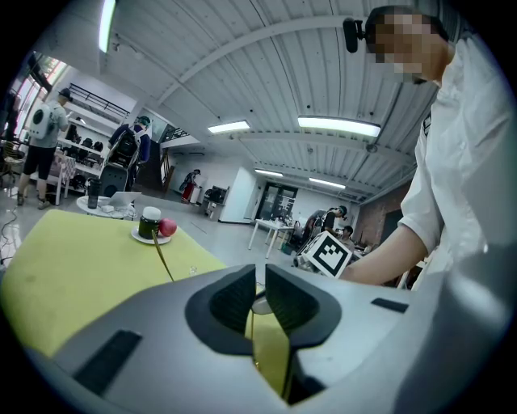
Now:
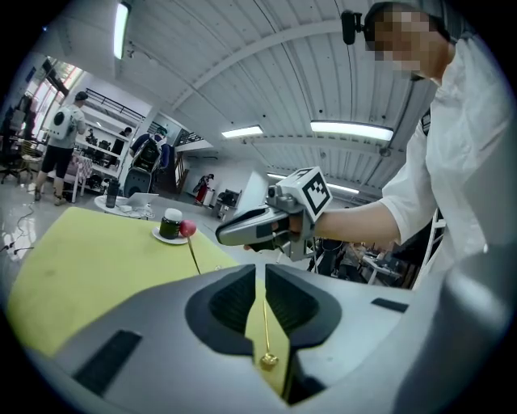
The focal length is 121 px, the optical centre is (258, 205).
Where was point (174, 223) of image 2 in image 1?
[153, 222]
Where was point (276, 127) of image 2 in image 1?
[263, 122]
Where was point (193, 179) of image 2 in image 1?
[179, 176]
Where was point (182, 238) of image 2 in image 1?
[163, 237]
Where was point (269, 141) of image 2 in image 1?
[256, 137]
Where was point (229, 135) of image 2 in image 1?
[216, 130]
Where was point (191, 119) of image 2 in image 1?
[177, 114]
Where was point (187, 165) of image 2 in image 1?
[172, 161]
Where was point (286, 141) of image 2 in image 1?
[273, 137]
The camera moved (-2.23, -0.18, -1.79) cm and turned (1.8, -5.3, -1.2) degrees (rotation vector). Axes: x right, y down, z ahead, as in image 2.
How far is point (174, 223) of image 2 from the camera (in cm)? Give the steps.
Same point in image 1: (153, 222)
Lens distortion: too large to triangulate
Depth by eye ≈ 39.4 cm
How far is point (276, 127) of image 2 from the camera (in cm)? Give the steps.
Same point in image 1: (263, 122)
Lens distortion: too large to triangulate
Depth by eye ≈ 224.7 cm
